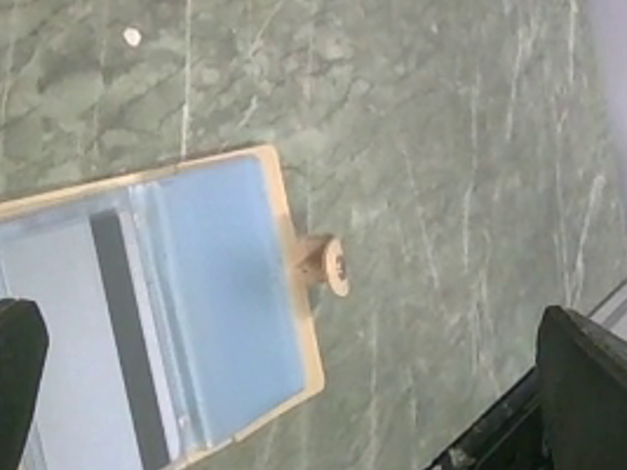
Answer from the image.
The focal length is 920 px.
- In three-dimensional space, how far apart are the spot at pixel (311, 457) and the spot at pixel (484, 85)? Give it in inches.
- 10.3 inches.
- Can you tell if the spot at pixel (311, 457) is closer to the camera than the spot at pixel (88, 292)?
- No.
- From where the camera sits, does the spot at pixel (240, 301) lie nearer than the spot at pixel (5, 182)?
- No.
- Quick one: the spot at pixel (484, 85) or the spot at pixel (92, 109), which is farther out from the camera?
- The spot at pixel (484, 85).
